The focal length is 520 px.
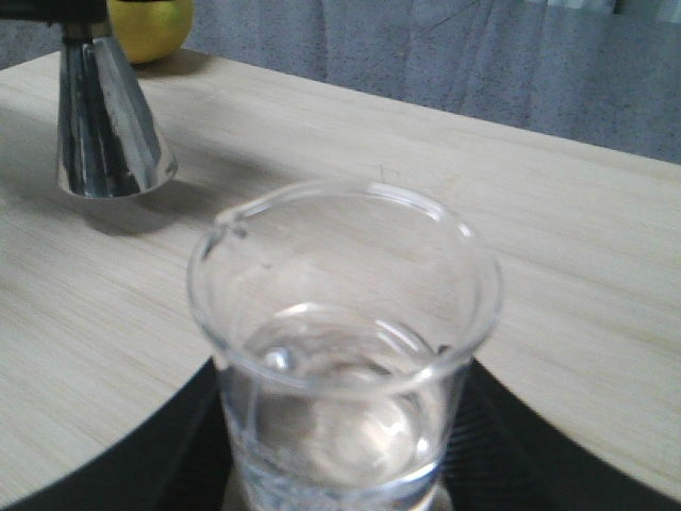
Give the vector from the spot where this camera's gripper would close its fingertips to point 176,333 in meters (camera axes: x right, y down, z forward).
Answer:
(-0.049, -0.006, 0.032)

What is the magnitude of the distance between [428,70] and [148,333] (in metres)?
0.28

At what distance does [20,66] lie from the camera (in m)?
0.30

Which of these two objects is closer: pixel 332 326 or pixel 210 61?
pixel 332 326

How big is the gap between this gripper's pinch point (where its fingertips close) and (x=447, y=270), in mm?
34

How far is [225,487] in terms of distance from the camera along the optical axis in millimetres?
97

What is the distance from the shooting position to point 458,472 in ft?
0.33

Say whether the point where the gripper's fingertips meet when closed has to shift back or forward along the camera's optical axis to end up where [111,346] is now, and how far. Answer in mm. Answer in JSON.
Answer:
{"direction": "forward", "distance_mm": 28}

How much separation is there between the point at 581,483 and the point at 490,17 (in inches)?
18.63

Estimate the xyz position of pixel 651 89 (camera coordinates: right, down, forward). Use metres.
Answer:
(0.199, -0.100, 0.341)

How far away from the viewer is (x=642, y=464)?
0.12 meters

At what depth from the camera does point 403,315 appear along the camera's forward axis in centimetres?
10.8

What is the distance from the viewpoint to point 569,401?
13.2 cm

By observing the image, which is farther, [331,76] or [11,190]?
[331,76]

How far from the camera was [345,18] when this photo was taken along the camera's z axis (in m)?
0.46

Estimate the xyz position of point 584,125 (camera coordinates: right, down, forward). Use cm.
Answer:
(13.7, -6.8, 30.1)

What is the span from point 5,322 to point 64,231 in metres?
0.04

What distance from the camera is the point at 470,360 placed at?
4.16 inches

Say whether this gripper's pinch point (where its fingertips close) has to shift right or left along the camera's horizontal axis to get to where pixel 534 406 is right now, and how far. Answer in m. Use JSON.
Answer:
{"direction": "right", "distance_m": 0.047}

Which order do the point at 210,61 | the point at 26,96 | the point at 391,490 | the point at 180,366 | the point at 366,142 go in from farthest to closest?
the point at 210,61
the point at 26,96
the point at 366,142
the point at 180,366
the point at 391,490

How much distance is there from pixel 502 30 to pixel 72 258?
39.0 centimetres

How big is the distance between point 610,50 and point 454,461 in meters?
0.40

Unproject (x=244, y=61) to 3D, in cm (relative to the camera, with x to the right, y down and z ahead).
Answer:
(-7.2, -13.2, 37.6)

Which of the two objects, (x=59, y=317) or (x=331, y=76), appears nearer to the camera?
(x=59, y=317)

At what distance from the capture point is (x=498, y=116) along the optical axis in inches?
12.12

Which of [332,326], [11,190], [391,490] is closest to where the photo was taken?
[391,490]

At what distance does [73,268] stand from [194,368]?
0.209 feet
